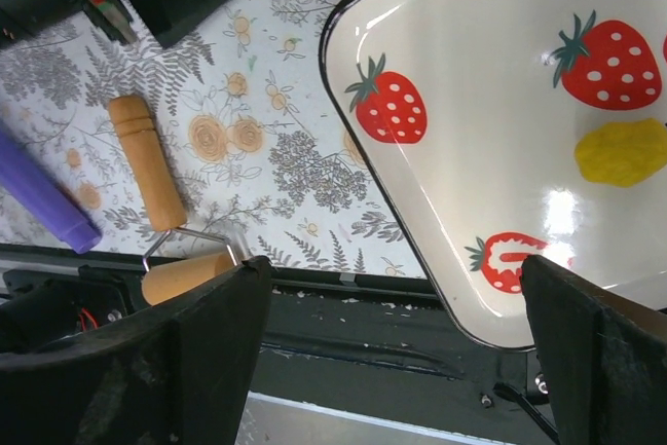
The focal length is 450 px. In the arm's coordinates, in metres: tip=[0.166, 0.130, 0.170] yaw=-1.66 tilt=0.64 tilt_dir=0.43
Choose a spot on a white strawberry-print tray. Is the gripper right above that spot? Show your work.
White strawberry-print tray: at (489, 54)
Spot straight below the gripper: (485, 164)
Offset right in the image ≈ 0.000 m
Offset up in the image ≈ 0.068 m
Image right, in the arm's axes = (cos(yaw), sin(yaw)) = (cos(-1.66), sin(-1.66)) = (-0.089, -0.996)
Image up, in the arm's axes = (-sin(yaw), cos(yaw)) = (0.996, -0.089)
Move = offset right × image right + offset up × image up = 0.000 × (-0.089, -0.996) + 0.068 × (0.996, -0.089) = (0.068, -0.006) m
New position = tip + move = (0.166, 0.130) + (0.068, -0.006) = (0.234, 0.124) m
Length of the move = √(0.068² + (-0.006)²) = 0.068 m
Lined up (within 0.02 m)? 0.068 ≥ 0.02, so no
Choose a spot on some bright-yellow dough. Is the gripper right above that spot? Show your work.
Bright-yellow dough: at (623, 152)
Spot straight below the gripper: (485, 164)
Offset right in the image ≈ 0.081 m
Offset up in the image ≈ 0.013 m
Image right, in the arm's axes = (cos(yaw), sin(yaw)) = (cos(-1.66), sin(-1.66)) = (-0.089, -0.996)
Image up, in the arm's axes = (-sin(yaw), cos(yaw)) = (0.996, -0.089)
Move = offset right × image right + offset up × image up = 0.081 × (-0.089, -0.996) + 0.013 × (0.996, -0.089) = (0.006, -0.082) m
New position = tip + move = (0.166, 0.130) + (0.006, -0.082) = (0.172, 0.048) m
Length of the move = √(0.006² + (-0.082)²) = 0.082 m
Lined up (within 0.02 m)? 0.082 ≥ 0.02, so no
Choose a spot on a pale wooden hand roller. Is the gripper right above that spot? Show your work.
Pale wooden hand roller: at (172, 279)
Spot straight below the gripper: (485, 164)
Offset right in the image ≈ -0.263 m
Offset up in the image ≈ -0.114 m
Image right, in the arm's axes = (cos(yaw), sin(yaw)) = (cos(-1.66), sin(-1.66)) = (-0.089, -0.996)
Image up, in the arm's axes = (-sin(yaw), cos(yaw)) = (0.996, -0.089)
Move = offset right × image right + offset up × image up = -0.263 × (-0.089, -0.996) + (-0.114) × (0.996, -0.089) = (-0.090, 0.272) m
New position = tip + move = (0.166, 0.130) + (-0.090, 0.272) = (0.076, 0.402) m
Length of the move = √((-0.090)² + 0.272²) = 0.287 m
Lined up (within 0.02 m)? 0.287 ≥ 0.02, so no
